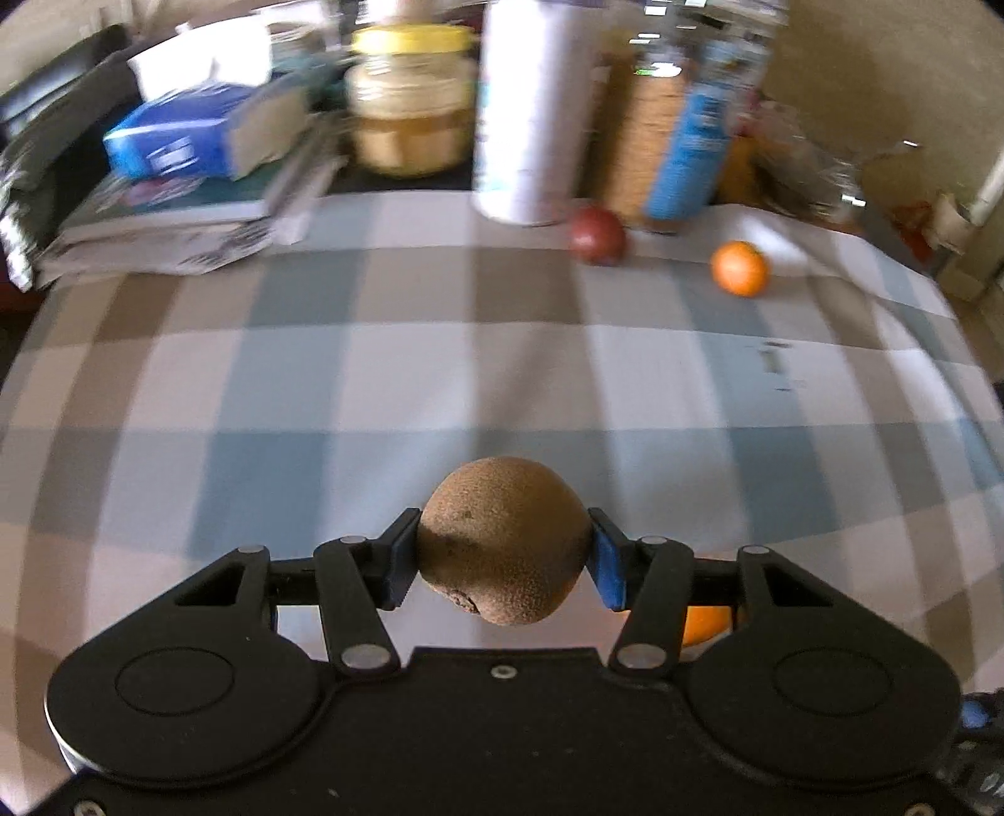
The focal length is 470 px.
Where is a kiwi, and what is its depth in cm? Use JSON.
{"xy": [503, 531], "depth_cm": 11.9}
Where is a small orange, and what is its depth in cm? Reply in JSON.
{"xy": [740, 267], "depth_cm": 26.5}
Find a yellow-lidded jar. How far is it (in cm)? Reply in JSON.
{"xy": [413, 80], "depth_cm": 24.9}
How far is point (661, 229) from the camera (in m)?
0.300
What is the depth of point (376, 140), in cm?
28.4
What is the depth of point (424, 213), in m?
0.292
